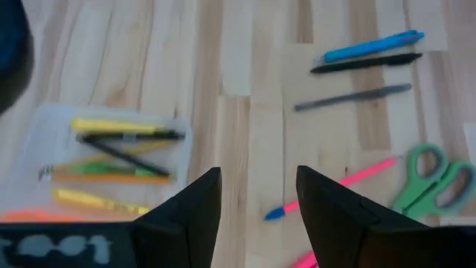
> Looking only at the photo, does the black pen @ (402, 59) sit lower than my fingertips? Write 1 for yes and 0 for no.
0
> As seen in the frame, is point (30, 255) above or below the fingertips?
below
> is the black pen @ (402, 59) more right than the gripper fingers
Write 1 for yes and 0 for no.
1
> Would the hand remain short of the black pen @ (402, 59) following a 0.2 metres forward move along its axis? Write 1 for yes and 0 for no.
1
